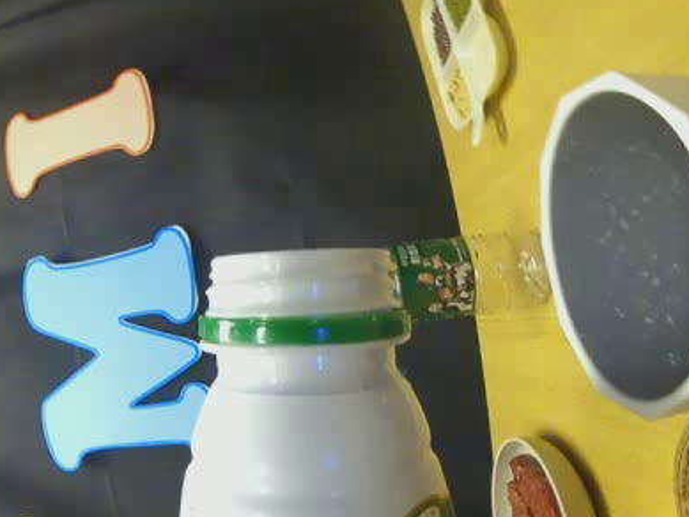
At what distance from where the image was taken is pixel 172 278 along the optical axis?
0.796 m

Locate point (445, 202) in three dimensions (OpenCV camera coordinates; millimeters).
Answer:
(138, -91, 790)

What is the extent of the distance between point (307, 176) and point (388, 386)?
74.1 centimetres

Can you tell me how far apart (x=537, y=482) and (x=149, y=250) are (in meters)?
0.649

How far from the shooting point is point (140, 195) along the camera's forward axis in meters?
0.842

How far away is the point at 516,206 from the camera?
438 mm

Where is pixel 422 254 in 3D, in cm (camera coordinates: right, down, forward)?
(5.0, -0.4, 37.5)

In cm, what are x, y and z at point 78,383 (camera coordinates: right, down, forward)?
(-38.9, 19.7, 76.8)

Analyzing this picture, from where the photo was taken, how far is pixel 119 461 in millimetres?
738

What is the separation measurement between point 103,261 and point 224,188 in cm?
21.7

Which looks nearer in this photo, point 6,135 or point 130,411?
point 130,411

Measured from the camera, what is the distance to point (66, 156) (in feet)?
2.872

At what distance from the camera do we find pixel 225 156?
841 mm

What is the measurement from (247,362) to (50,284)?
845 mm

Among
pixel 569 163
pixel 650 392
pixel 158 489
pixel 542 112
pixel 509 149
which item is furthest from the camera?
pixel 158 489

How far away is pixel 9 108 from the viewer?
91.1 centimetres

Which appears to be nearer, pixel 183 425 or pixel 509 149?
pixel 509 149

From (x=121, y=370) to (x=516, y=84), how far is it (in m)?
0.661

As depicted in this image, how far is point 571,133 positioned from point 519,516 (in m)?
0.359

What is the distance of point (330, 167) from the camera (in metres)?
0.820

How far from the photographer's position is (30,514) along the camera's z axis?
2.392 ft

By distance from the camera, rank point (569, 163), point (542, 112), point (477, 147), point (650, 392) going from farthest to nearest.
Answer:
point (477, 147) > point (542, 112) > point (569, 163) > point (650, 392)

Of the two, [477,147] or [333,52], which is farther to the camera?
[333,52]
